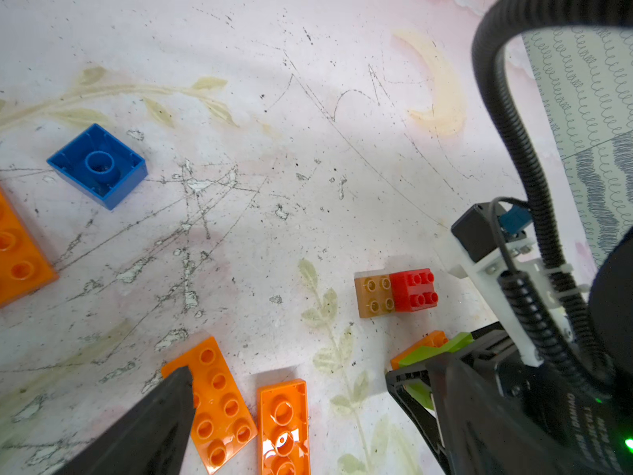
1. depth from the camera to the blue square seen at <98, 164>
0.158 m
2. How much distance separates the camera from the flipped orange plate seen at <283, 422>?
0.173 m
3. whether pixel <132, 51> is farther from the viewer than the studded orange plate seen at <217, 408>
Yes
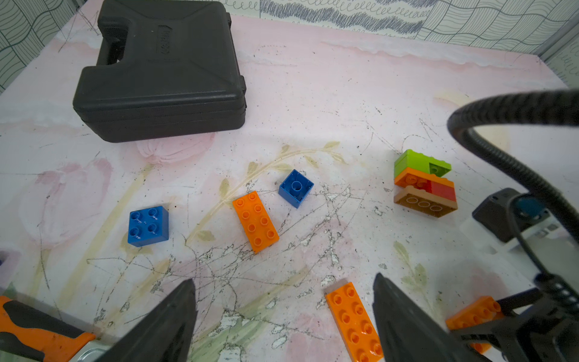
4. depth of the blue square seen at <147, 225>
0.206 m
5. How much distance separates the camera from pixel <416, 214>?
0.276 m
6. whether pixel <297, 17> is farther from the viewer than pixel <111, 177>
Yes
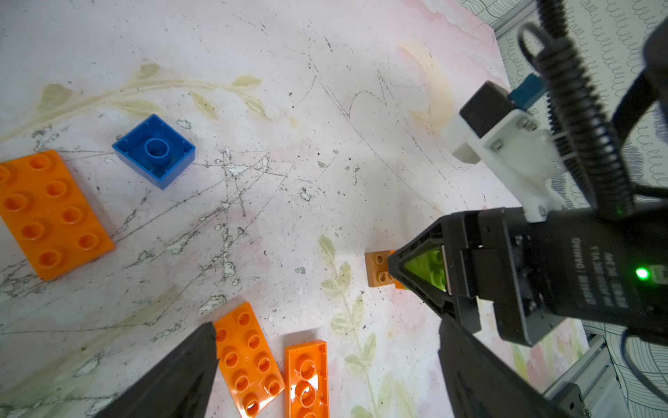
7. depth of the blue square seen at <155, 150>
0.157 m
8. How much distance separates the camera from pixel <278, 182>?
0.212 m
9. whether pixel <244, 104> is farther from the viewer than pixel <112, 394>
Yes
